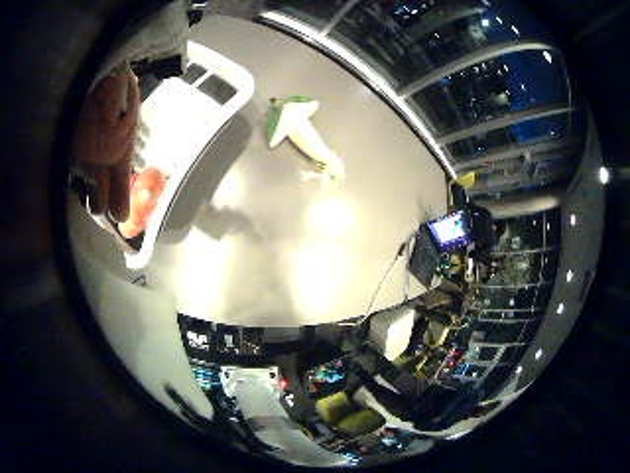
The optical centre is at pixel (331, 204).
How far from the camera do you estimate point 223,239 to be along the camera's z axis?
25.1 centimetres

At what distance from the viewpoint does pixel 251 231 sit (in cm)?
28.6

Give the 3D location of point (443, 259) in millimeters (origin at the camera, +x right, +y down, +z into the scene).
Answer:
(770, 428, 828)

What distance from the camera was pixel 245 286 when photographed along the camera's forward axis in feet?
0.845

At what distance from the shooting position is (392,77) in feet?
5.473

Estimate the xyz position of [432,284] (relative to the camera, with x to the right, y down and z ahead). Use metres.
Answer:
(0.642, 0.567, 0.756)

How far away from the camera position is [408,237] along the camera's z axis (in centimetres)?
62.4

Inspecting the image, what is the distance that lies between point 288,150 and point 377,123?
17.03 inches

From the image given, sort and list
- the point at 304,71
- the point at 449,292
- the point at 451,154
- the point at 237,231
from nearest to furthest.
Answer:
the point at 237,231 < the point at 304,71 < the point at 449,292 < the point at 451,154

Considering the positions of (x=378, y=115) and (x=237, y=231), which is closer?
(x=237, y=231)

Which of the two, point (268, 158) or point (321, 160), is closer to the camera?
point (268, 158)

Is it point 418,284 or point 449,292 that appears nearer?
point 418,284

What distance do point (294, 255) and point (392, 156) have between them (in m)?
0.563

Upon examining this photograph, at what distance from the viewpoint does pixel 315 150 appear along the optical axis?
347 mm

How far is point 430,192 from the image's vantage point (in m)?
0.831

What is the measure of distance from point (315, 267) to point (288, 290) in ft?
0.300

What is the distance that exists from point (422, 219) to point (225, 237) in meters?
0.847

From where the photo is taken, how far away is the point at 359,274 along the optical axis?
43.5cm

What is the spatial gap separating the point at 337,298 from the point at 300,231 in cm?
23.4

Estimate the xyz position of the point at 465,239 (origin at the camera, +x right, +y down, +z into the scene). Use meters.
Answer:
(0.783, 0.247, 0.665)

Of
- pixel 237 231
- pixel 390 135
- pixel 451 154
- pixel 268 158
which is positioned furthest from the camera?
pixel 451 154

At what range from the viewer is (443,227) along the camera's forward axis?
659 mm

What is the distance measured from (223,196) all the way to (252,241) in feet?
0.375
